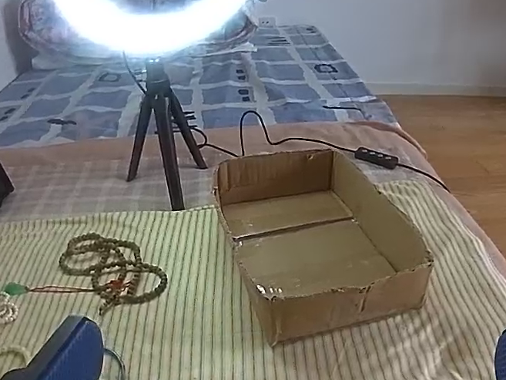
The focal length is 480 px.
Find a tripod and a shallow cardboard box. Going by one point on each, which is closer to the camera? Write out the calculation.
Tripod: pixel (160, 102), depth ≈ 59.6 cm
Shallow cardboard box: pixel (327, 256), depth ≈ 52.1 cm
Depths: 52.1 < 59.6
Closer to the camera: shallow cardboard box
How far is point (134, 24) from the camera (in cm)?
52.8
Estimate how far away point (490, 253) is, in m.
0.555
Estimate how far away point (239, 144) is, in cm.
78.8
